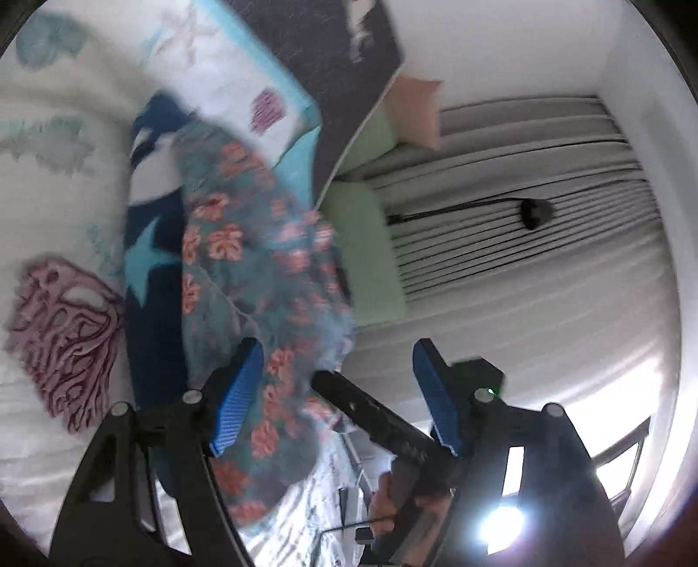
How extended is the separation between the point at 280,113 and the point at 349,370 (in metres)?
1.045

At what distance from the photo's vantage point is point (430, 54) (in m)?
0.751

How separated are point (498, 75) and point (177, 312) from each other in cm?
147.2

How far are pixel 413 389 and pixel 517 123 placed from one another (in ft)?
4.597

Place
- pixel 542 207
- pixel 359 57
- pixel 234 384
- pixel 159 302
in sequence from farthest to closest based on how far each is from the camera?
pixel 542 207 > pixel 359 57 > pixel 159 302 > pixel 234 384

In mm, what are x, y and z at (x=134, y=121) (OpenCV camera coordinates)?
(-229, -174, 198)

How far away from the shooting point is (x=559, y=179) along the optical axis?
88.2 cm

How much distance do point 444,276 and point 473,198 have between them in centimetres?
37.7

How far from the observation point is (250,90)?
14.94 inches

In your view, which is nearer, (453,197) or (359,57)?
(359,57)

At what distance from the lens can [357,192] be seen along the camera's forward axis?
100.1cm

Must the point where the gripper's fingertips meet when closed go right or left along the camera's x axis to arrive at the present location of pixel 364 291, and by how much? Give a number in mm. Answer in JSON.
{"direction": "right", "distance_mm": 94}

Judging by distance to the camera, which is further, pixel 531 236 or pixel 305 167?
pixel 531 236

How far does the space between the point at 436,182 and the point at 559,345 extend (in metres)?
0.938

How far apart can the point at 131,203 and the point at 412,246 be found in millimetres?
1062

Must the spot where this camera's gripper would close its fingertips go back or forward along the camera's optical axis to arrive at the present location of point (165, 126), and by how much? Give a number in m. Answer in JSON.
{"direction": "forward", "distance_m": 0.062}

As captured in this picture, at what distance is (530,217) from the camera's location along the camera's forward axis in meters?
0.777

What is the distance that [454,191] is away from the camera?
1.071 m

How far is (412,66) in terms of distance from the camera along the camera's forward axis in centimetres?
81.5

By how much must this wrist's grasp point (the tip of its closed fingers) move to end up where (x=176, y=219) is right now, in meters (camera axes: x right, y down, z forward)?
(-0.102, -0.070, 0.015)

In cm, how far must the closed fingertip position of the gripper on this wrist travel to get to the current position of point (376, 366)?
107.3

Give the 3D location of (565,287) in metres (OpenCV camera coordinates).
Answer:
(1.004, 0.053, 0.861)

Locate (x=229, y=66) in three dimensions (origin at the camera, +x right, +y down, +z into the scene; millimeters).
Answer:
(-174, -338, 310)

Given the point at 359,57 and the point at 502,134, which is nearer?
the point at 359,57

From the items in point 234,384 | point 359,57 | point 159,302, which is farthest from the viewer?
point 359,57

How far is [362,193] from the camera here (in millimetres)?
1012

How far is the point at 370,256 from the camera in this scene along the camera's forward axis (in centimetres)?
94.8
